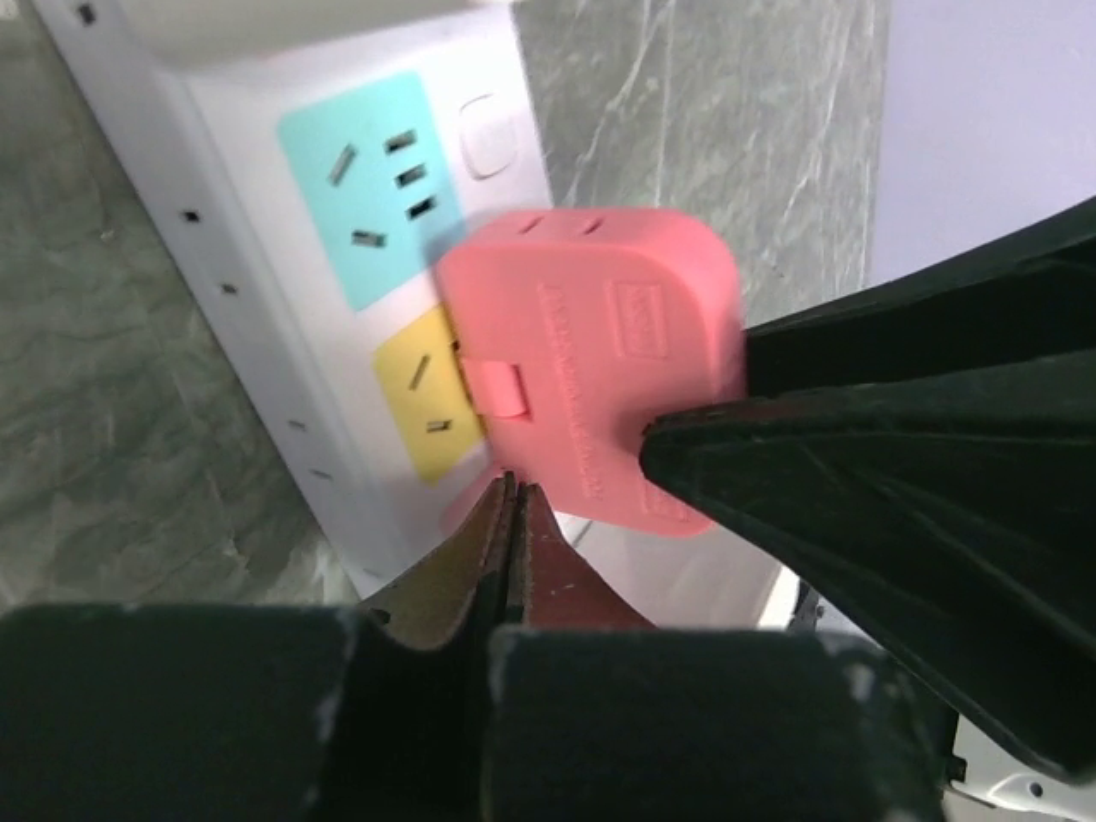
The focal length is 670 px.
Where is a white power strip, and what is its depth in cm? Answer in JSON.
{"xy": [252, 154], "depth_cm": 10.3}
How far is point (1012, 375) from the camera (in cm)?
8.3
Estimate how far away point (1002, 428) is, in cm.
7.9
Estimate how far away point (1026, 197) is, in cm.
53.0
